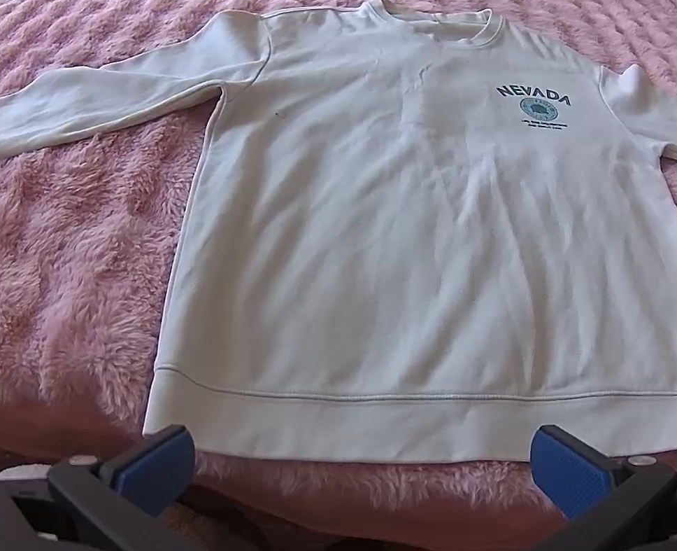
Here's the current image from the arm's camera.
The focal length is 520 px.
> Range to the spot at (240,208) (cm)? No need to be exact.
40 centimeters
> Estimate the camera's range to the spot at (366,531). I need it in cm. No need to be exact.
32 centimeters
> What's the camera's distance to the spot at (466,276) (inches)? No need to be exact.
15 inches
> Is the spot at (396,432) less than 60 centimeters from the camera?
yep
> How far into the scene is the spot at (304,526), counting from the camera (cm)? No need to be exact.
33 centimeters
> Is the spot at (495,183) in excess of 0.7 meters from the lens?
nope
